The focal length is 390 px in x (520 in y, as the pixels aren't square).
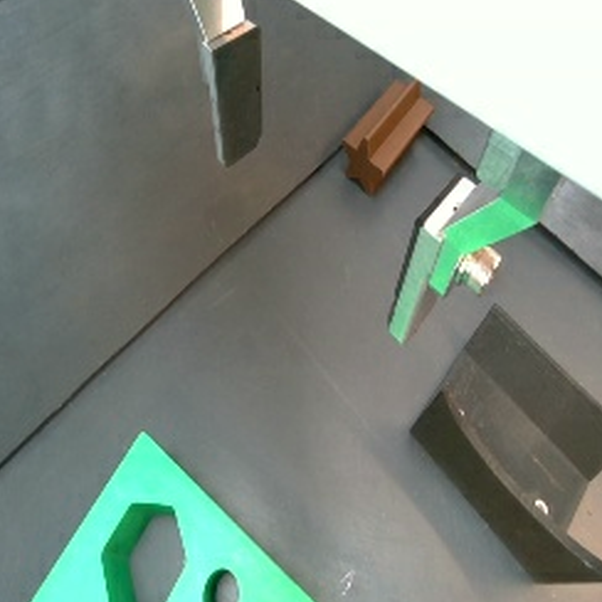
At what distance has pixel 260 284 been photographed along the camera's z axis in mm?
373

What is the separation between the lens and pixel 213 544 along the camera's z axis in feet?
0.80

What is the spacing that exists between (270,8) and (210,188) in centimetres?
14.3

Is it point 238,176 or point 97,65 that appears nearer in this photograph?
point 97,65

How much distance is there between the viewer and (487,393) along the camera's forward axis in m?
0.34

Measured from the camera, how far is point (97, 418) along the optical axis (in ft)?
1.04

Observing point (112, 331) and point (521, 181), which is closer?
point (521, 181)

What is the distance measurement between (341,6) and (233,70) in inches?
2.66

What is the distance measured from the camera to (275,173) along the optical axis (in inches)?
15.56

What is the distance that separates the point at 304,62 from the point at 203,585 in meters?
0.36

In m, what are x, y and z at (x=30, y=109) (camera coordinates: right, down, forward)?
(-0.201, -0.107, 0.278)

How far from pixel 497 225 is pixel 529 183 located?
0.01 meters

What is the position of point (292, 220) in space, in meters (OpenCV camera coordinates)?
(-0.009, -0.063, 0.404)

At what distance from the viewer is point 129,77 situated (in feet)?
1.02

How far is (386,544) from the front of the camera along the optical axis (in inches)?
11.61

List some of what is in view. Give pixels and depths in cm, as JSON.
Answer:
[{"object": "green board", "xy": [164, 548], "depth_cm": 28.4}]

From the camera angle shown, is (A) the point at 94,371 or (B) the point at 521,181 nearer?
(B) the point at 521,181

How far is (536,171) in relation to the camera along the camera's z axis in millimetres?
86
